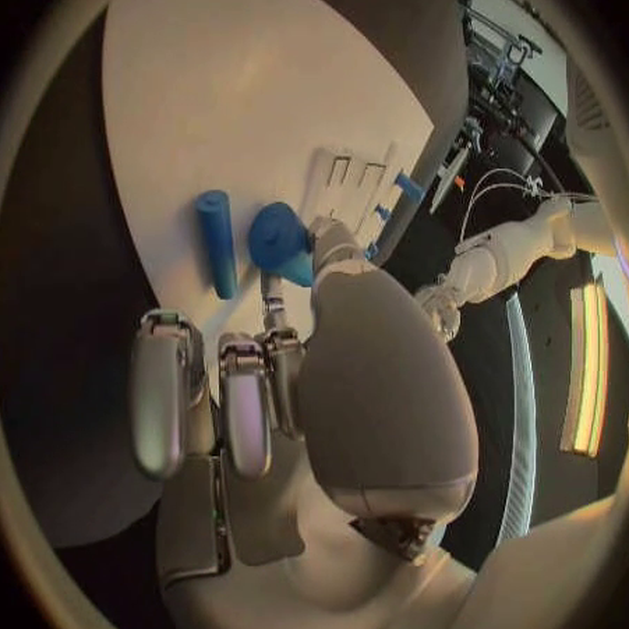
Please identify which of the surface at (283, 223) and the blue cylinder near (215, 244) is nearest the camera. Going with the blue cylinder near (215, 244).
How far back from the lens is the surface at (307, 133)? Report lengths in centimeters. Close to 9.2 centimeters.
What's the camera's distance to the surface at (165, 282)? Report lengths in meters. The depth is 0.080 meters.
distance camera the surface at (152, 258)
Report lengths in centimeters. The depth is 6.7 centimeters.
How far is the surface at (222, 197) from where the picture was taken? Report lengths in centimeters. Roughly 7.1 centimeters.
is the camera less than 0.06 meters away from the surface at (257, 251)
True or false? false
